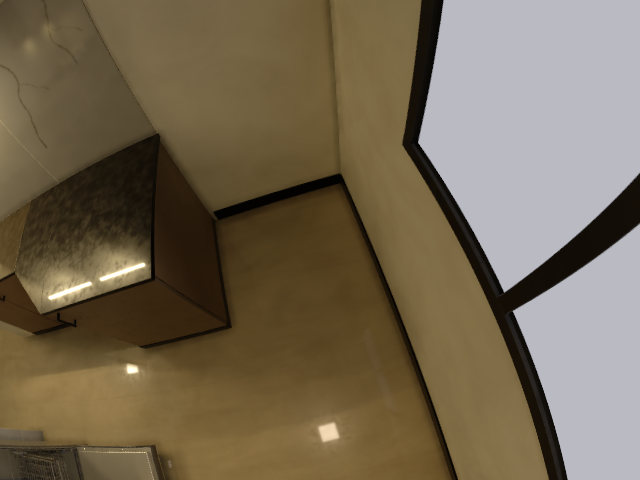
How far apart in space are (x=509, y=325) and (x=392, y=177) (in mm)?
677

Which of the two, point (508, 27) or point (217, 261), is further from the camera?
point (217, 261)

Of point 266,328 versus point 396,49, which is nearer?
point 396,49

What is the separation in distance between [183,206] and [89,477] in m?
1.819

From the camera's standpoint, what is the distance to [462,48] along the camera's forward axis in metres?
0.413

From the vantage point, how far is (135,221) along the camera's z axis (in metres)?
1.011

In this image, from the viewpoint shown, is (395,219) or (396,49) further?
(395,219)

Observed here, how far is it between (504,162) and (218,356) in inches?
64.34

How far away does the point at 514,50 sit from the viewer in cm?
30.6

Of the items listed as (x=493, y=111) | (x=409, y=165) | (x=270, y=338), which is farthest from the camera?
(x=270, y=338)

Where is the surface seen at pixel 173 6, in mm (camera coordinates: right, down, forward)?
(-538, -857, 785)

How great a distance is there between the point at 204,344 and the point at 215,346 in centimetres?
7.3

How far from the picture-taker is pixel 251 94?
4.135 feet

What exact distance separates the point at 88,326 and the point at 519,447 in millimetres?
1726

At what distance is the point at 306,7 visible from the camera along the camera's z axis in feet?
3.139

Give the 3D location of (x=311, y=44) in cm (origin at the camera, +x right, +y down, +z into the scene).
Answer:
(-3.7, -84.2, 111.7)

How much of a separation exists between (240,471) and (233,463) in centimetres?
5.8

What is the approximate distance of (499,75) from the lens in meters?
0.360

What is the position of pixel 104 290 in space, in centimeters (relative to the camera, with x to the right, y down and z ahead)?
(-77.5, 18.2, 88.7)

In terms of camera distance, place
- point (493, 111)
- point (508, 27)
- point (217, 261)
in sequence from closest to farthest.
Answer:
1. point (508, 27)
2. point (493, 111)
3. point (217, 261)

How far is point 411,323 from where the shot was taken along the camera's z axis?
1.330 metres

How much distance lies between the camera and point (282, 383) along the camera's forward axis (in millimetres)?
1470

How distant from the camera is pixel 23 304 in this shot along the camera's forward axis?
4.097 ft
